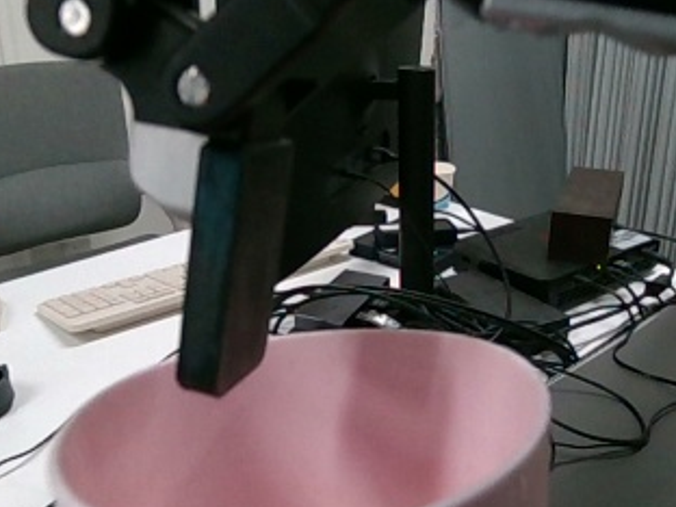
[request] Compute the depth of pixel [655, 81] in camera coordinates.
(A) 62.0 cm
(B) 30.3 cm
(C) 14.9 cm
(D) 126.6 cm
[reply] D
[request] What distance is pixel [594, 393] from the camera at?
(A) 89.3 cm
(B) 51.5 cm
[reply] A
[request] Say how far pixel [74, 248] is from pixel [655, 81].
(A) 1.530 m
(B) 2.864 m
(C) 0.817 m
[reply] A
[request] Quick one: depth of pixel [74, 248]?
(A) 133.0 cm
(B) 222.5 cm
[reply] B
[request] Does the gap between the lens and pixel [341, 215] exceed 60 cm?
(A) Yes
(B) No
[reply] A
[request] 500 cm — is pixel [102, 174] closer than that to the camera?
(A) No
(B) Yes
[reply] B
